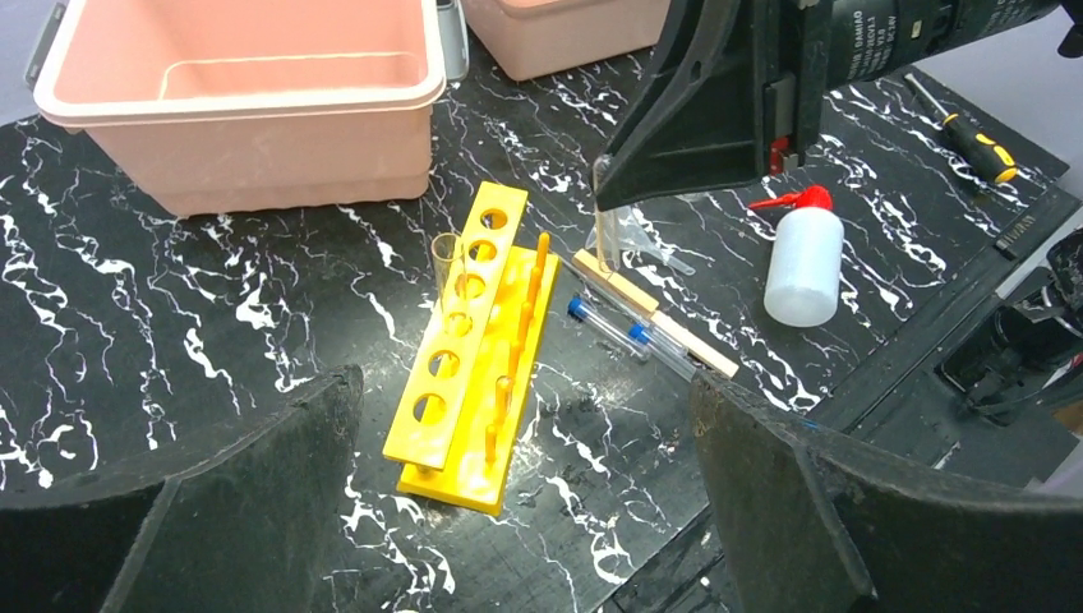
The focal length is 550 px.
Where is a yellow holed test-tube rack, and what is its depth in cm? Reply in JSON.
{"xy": [427, 443], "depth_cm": 34.0}
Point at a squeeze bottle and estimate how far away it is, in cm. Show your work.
Position in the image: (806, 254)
Edges: (771, 262), (840, 252)
Apparent size = sqrt((840 - 771)^2 + (262 - 252)^2) = 70 px
Physical size: about 6.1 cm
Depth = focal length * physical size / apparent size = 550 * 6.1 / 70 = 47.9 cm
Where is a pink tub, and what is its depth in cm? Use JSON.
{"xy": [253, 102], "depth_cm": 39.7}
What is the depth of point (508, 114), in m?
0.62
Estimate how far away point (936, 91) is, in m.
0.70
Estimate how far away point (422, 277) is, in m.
0.51
